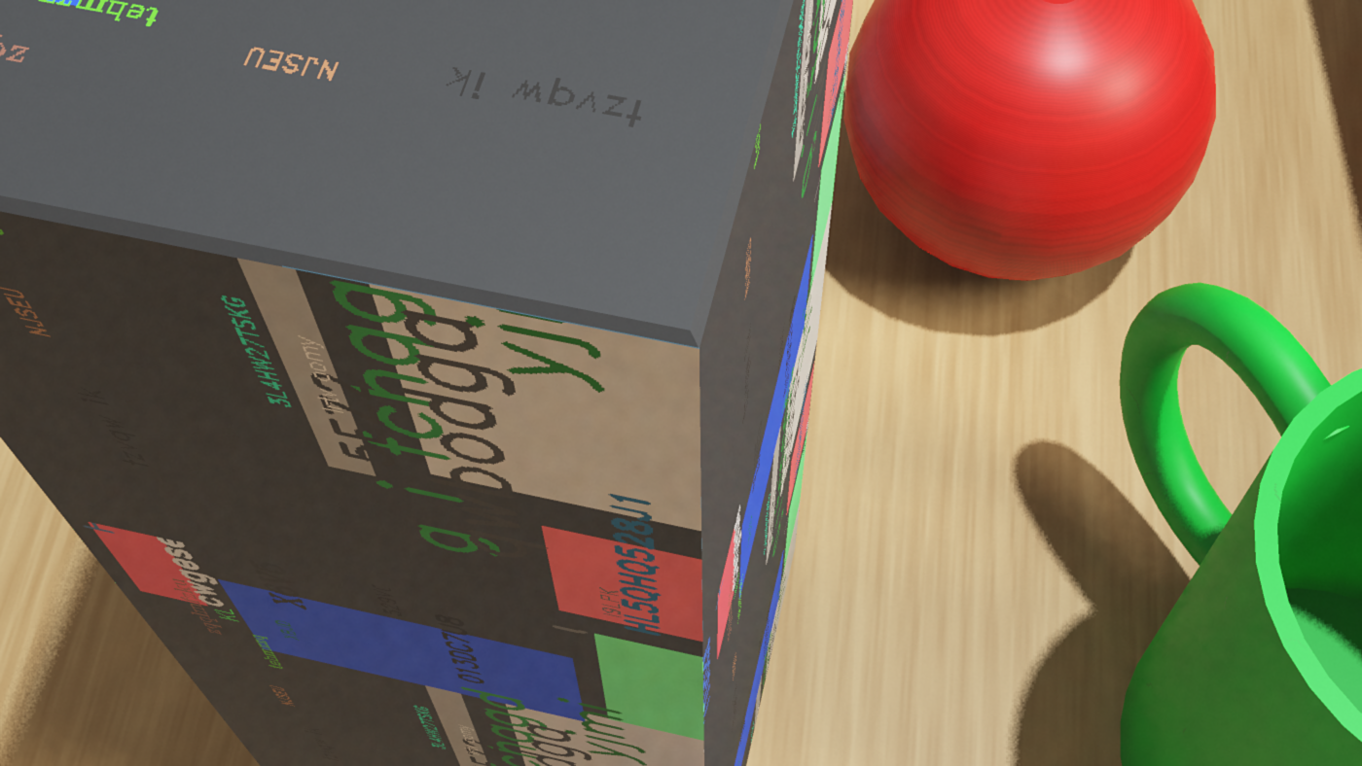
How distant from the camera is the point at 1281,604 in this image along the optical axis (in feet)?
0.724

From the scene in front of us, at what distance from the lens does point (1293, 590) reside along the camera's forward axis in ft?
1.013

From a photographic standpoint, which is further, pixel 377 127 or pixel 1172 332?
pixel 1172 332

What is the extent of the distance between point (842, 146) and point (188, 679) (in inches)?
6.81

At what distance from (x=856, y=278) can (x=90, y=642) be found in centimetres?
16.5

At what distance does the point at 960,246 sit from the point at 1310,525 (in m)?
0.080

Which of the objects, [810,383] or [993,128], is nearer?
[810,383]

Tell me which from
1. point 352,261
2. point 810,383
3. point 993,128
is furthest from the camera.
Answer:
point 993,128

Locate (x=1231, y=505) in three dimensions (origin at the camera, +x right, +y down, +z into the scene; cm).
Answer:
(10.5, 2.3, 32.2)

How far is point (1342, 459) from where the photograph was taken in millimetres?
261

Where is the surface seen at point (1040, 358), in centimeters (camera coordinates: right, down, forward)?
(7.2, -0.5, 33.8)

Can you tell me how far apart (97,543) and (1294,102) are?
11.23 inches

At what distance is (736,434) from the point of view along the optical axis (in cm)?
15.1

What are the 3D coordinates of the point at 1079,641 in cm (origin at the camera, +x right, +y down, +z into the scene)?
(7.3, 4.7, 30.9)

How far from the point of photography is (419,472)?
0.461ft

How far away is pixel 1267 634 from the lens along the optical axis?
0.222 meters

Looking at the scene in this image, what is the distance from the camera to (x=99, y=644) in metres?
0.311

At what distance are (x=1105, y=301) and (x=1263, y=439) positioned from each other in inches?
1.64

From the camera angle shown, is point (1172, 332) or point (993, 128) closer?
point (1172, 332)

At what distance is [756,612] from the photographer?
23.6 cm

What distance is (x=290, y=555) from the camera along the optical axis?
0.165 metres

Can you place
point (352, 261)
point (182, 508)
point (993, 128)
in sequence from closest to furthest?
point (352, 261) → point (182, 508) → point (993, 128)

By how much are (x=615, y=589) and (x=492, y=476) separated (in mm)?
21
